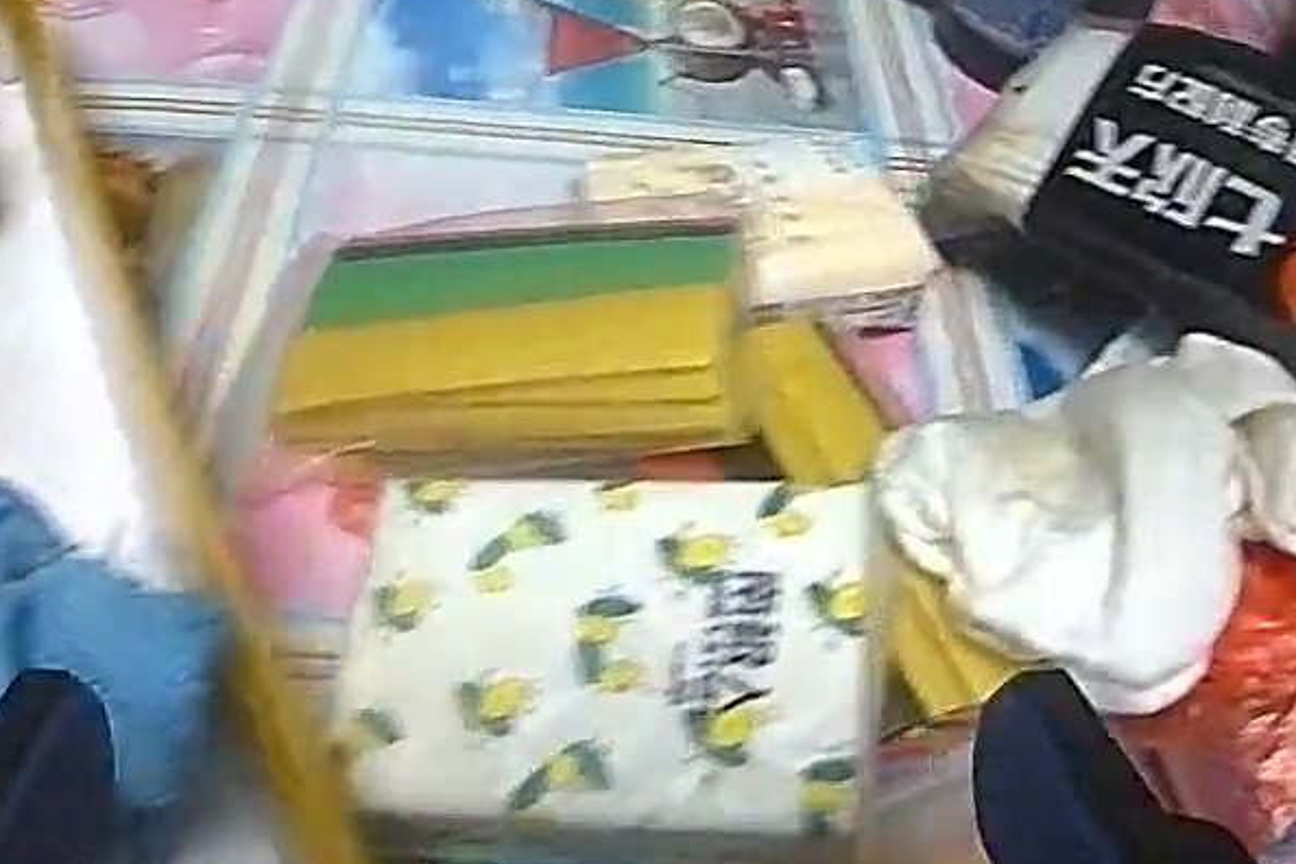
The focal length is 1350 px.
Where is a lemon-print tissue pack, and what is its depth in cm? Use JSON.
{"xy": [618, 677], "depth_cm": 16.9}
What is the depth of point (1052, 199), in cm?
24.6
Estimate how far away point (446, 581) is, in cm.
18.5
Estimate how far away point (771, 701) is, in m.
0.163
